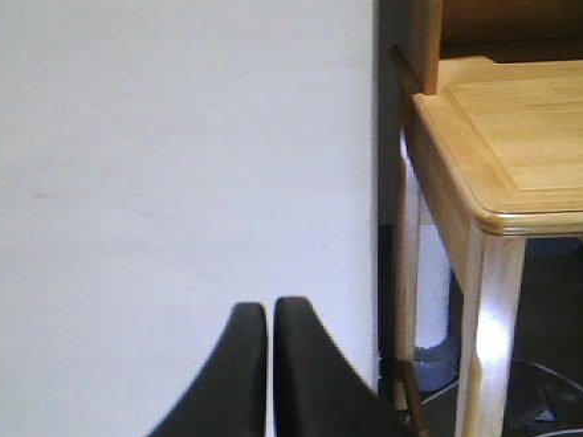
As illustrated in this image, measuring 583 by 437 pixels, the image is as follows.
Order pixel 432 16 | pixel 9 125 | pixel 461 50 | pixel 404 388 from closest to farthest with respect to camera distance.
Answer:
pixel 432 16
pixel 9 125
pixel 461 50
pixel 404 388

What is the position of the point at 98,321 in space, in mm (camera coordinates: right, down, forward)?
(-287, 153, 980)

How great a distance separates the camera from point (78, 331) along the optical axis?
0.99 meters

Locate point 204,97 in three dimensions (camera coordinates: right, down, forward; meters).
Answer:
(-0.108, -0.151, 0.807)

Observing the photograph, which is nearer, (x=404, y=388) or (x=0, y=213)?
(x=0, y=213)

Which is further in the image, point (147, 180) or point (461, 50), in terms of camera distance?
point (461, 50)

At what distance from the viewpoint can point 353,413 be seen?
0.08 meters

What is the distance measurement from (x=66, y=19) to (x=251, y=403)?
76.4 cm

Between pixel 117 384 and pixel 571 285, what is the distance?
3.731 ft

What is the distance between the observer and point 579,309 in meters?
1.58

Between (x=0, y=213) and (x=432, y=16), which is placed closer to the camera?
(x=432, y=16)

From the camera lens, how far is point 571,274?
169.0 cm

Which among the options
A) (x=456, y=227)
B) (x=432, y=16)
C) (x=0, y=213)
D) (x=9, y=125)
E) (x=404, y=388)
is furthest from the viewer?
(x=404, y=388)

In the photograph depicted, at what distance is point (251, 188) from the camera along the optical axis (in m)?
0.87

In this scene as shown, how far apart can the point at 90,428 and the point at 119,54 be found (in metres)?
0.64

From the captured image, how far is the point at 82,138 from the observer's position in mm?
832

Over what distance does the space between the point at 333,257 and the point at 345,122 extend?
8.07 inches

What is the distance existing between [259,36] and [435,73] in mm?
219

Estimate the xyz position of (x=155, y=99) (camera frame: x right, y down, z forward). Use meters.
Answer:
(-0.169, -0.148, 0.807)

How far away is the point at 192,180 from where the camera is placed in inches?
34.03

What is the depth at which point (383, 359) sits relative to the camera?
1.28 metres

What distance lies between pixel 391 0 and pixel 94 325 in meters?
0.64

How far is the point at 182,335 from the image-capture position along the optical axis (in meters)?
1.00
